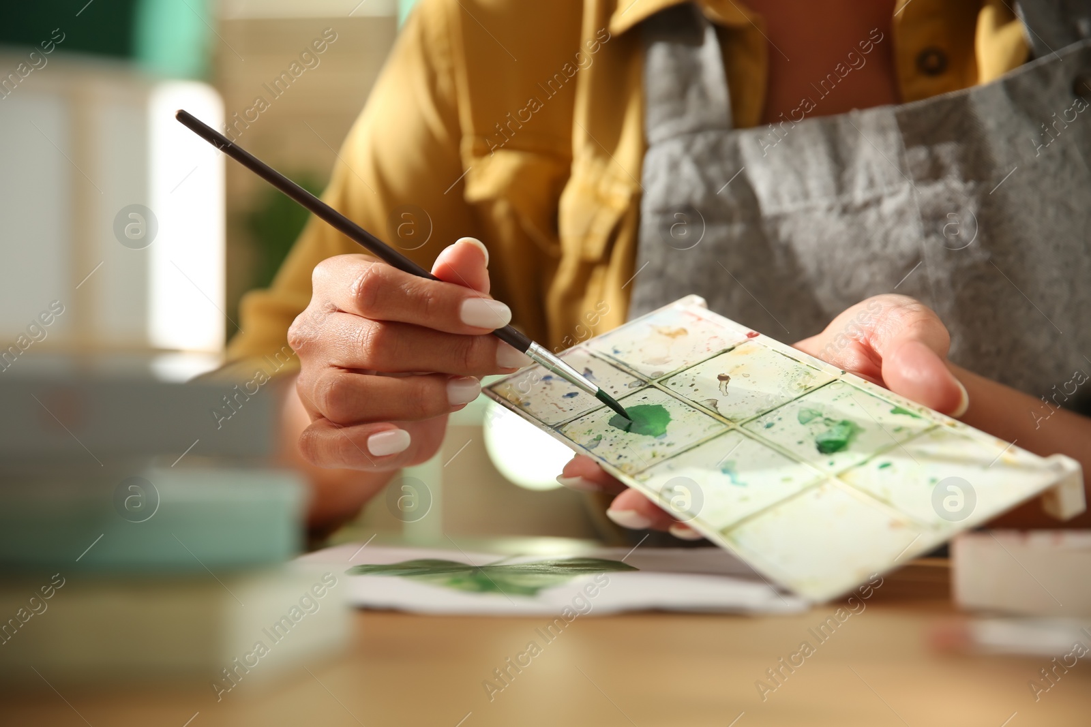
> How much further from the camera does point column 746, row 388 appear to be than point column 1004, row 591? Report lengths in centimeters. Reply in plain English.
I'd say 4.1cm.
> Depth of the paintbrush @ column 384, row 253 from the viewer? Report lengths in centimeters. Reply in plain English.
Somewhere near 31.7cm.
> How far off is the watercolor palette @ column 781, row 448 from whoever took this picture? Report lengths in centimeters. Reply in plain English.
That's 27.9cm.
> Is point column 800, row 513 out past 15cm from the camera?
Yes
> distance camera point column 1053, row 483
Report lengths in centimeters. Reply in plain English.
25.1cm from the camera.
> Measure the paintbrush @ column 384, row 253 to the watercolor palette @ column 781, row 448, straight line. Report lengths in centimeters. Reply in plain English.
Roughly 15.6cm in a straight line.
